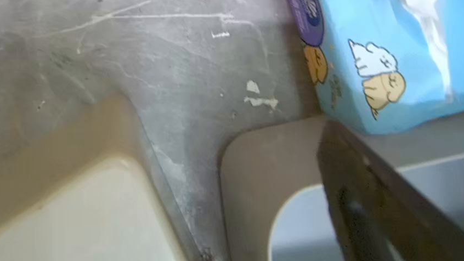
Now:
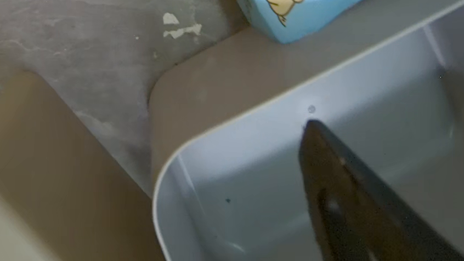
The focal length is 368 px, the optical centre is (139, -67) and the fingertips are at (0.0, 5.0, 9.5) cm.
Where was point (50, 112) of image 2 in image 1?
[132, 138]
